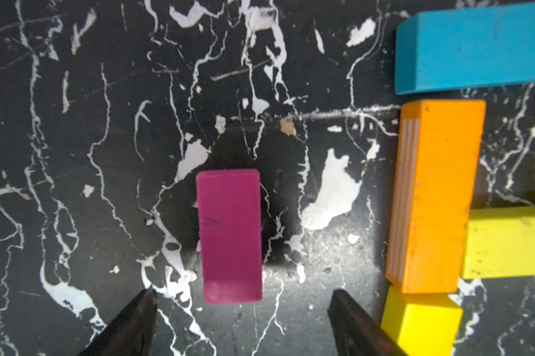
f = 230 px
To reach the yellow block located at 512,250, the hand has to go right.
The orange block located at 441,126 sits 4.4 in from the gripper's fingertips.
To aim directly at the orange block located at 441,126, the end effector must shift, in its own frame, up.
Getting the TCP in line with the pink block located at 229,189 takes 0.3 in left and 1.4 in up.
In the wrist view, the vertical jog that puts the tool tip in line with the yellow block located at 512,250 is 0.3 in up.
